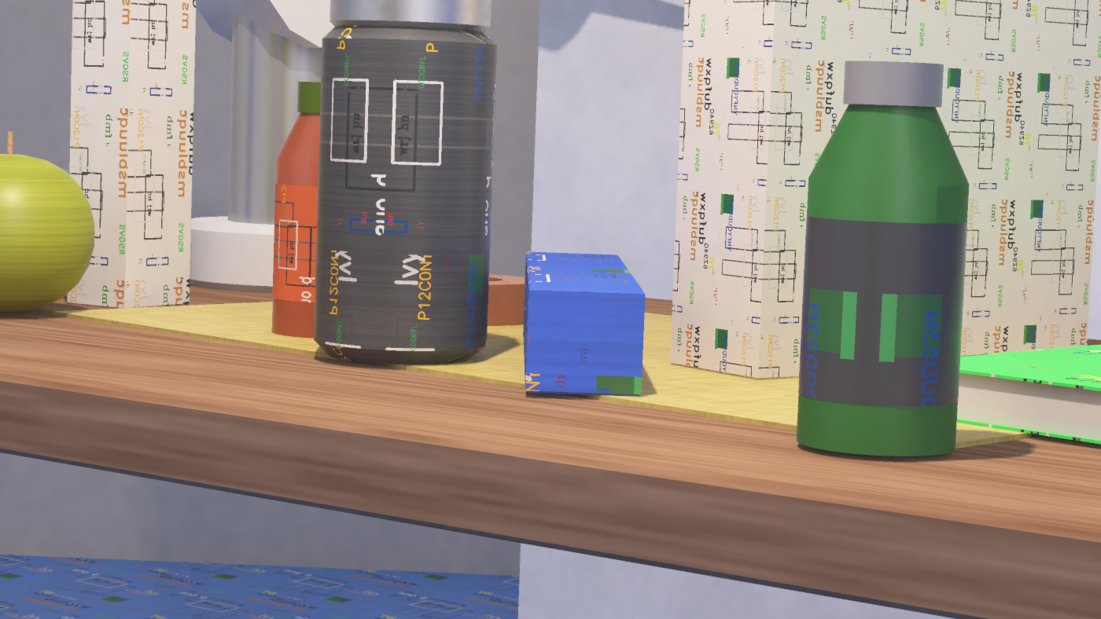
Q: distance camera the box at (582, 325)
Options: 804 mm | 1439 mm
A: 804 mm
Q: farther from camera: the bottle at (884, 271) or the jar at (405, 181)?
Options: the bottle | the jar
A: the jar
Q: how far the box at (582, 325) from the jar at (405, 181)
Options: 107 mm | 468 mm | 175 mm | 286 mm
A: 107 mm
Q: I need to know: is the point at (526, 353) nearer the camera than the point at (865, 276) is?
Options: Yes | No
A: No
